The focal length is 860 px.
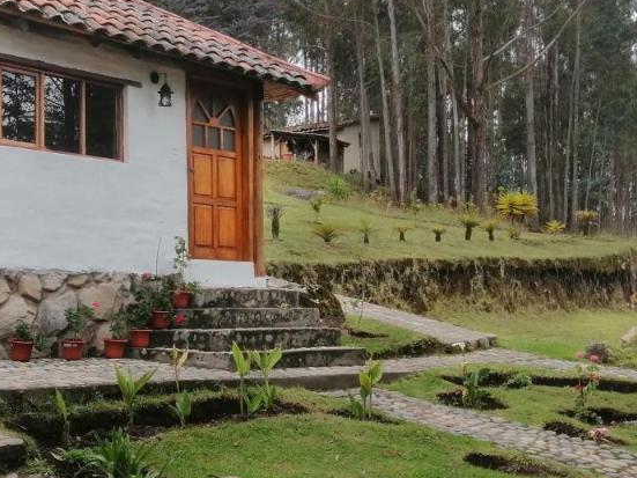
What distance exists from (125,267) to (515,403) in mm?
4225

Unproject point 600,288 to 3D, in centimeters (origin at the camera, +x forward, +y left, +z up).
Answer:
(2047, -636, -114)

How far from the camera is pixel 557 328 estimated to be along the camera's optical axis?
16.6 m

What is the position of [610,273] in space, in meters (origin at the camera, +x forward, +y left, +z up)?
(21.04, -6.77, -0.82)

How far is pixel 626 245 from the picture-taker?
23.2 metres

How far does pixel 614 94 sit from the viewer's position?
1343 inches

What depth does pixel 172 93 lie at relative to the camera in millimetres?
9898

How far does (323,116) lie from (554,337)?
77.7ft

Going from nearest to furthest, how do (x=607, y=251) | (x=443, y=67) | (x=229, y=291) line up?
(x=229, y=291) → (x=607, y=251) → (x=443, y=67)

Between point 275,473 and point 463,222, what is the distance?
667 inches

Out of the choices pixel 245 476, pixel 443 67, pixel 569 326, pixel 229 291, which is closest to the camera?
pixel 245 476

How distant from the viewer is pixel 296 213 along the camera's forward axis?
19.4 m

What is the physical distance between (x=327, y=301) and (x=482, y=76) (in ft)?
49.5

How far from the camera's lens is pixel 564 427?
723 centimetres

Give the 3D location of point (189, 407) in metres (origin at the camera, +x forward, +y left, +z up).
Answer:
(5.74, 0.88, -1.14)

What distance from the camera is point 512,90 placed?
115ft

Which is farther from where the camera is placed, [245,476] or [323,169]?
[323,169]

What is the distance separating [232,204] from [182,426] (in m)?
5.23

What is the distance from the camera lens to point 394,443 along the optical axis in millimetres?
5552

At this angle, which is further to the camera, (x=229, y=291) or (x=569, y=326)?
(x=569, y=326)

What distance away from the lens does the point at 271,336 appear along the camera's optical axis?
9145mm

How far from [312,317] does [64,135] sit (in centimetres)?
356

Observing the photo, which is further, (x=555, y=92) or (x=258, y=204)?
(x=555, y=92)
